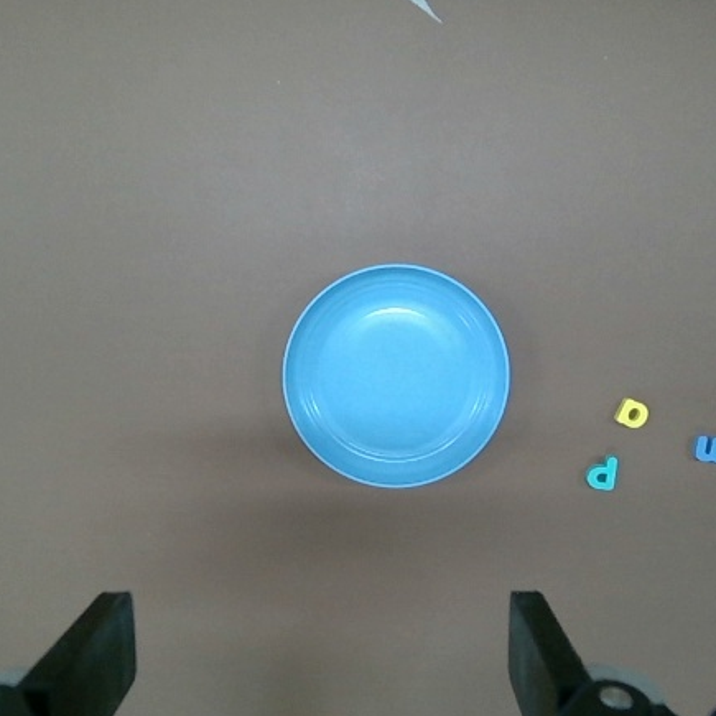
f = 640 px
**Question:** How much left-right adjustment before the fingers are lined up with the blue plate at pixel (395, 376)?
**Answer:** Approximately 3.8 cm to the right.

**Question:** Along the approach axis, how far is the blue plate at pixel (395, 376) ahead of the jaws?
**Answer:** Approximately 41.2 cm.

